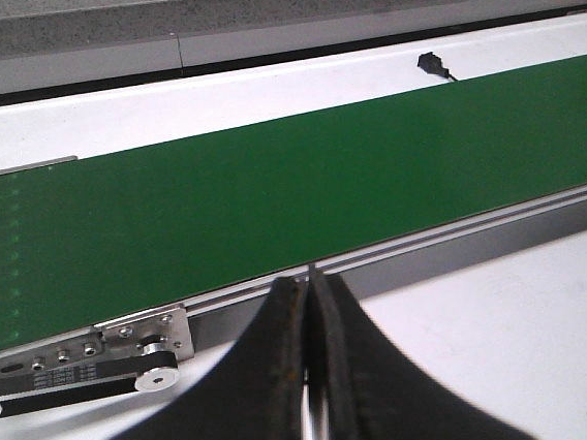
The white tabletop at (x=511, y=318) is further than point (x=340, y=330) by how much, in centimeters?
30.1 cm

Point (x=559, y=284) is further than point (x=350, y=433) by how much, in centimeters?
34.7 cm

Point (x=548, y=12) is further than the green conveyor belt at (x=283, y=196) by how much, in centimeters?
31.7 cm

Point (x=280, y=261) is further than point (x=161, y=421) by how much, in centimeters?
27.9 cm

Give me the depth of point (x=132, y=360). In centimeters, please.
31.8 cm

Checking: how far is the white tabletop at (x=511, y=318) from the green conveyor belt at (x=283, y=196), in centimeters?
19.8 cm

